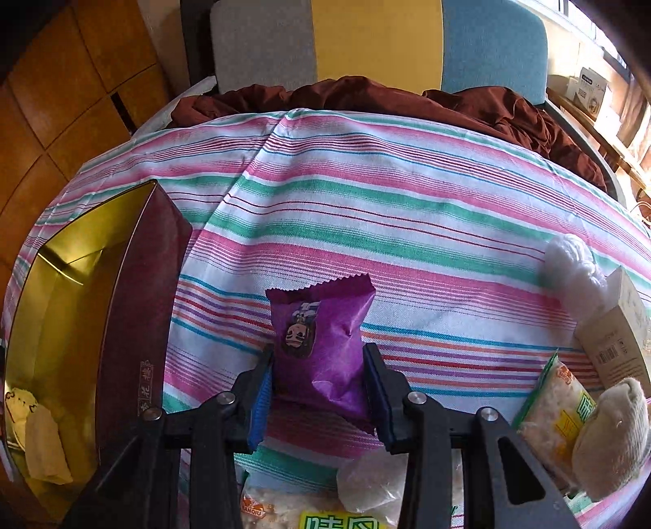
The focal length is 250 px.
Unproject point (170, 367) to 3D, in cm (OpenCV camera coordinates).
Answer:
(-9.3, 5.2, 12.9)

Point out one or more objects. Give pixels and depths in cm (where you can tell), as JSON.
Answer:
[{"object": "striped tablecloth", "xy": [407, 204], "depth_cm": 16.6}, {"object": "purple snack packet", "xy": [322, 342], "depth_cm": 8.6}, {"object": "white snack bag", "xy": [558, 411]}, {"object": "tin", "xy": [134, 326], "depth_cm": 10.6}]

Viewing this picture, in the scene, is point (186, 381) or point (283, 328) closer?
point (283, 328)

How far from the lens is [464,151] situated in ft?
0.642

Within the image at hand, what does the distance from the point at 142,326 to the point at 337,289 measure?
4.31 inches

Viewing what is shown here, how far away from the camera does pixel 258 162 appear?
0.692 ft

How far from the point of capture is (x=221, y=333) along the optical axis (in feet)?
0.448

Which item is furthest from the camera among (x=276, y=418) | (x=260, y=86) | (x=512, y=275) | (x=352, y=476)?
(x=260, y=86)

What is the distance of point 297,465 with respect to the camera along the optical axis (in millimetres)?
97

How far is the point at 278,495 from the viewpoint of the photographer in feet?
0.291

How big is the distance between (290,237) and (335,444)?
125 mm

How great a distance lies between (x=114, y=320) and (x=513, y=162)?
36.1cm

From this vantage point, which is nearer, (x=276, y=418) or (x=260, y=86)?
(x=276, y=418)

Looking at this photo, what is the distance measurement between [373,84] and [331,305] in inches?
11.57

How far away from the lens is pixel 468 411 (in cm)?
10.0

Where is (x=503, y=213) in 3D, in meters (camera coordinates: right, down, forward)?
(0.149, -0.057, 0.158)

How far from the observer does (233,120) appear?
26.8 centimetres

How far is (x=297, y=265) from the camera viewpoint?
0.150 metres
